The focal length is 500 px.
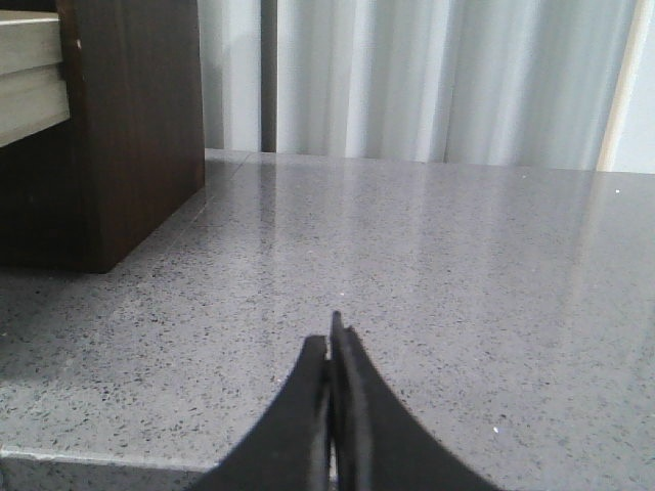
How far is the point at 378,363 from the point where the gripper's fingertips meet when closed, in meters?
0.180

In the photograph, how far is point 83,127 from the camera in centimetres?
33.4

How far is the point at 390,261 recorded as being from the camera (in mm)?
427

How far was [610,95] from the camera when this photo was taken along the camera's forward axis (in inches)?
29.25

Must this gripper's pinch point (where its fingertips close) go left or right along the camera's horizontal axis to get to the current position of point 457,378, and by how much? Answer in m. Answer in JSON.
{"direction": "right", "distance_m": 0.071}

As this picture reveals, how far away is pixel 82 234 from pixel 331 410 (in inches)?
12.88

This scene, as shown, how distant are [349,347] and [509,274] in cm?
34.3

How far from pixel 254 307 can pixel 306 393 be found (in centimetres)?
26.1

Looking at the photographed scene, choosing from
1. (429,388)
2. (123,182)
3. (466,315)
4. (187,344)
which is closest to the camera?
(429,388)

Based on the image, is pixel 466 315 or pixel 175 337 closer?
pixel 175 337

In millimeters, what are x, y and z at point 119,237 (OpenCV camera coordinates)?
(-158, 3, 390)

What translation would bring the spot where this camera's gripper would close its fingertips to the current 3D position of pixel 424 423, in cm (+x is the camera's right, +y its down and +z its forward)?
(4.5, 6.0, 12.9)

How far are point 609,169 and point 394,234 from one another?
1.541 feet

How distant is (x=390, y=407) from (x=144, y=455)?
17.8 cm

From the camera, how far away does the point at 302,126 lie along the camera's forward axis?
79.4cm

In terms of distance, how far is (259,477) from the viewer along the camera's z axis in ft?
0.209

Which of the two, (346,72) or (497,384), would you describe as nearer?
(497,384)

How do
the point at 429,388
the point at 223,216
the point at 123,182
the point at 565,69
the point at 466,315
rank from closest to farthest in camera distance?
the point at 429,388, the point at 466,315, the point at 123,182, the point at 223,216, the point at 565,69

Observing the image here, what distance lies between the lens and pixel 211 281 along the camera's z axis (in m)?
0.373

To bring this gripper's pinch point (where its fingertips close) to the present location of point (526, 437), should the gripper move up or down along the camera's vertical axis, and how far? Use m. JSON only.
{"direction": "down", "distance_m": 0.065}

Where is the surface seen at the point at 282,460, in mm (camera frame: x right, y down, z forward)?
(-5, 30, 67)

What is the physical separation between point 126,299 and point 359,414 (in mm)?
300

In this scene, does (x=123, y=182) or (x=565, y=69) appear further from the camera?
(x=565, y=69)

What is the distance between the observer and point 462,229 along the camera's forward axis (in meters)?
0.512

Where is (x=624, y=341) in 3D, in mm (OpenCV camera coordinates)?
(193, 69, 327)

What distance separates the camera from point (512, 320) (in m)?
0.344

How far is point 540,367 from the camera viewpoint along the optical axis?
29.6cm
